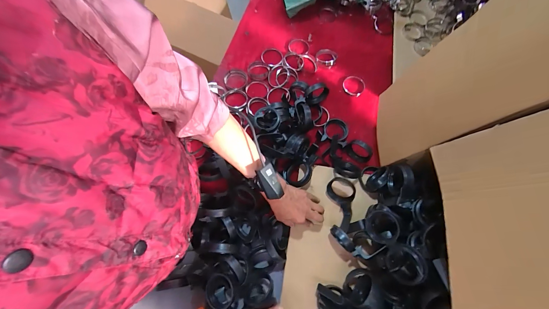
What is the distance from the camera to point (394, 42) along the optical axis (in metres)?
0.84

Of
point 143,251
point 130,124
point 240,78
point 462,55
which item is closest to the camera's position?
point 130,124

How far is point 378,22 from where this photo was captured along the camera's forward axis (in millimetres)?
847

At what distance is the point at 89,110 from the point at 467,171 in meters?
0.50

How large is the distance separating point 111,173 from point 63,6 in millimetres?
128

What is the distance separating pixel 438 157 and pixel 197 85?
0.42m

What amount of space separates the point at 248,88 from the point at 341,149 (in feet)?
1.14

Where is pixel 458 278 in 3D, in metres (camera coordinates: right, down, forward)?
(0.288, 0.193, 0.361)

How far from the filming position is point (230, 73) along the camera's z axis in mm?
757

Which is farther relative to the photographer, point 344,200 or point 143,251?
point 344,200

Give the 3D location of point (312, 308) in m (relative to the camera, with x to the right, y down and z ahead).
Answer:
(0.091, 0.375, 0.562)

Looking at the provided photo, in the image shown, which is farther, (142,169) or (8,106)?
(142,169)

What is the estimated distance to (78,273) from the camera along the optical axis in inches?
7.41

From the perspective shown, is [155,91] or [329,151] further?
[329,151]

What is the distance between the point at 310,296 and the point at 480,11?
2.228 feet

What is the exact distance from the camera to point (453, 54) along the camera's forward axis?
44.5 centimetres

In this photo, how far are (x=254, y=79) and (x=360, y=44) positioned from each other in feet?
1.35

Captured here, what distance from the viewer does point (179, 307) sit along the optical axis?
1.843ft

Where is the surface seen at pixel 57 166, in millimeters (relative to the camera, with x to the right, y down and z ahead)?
(-159, 9, 169)

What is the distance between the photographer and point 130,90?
0.684ft

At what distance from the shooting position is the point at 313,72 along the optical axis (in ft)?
2.54

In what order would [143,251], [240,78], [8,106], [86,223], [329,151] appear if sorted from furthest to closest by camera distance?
[240,78] > [329,151] > [143,251] > [86,223] > [8,106]

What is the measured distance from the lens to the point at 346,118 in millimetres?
721
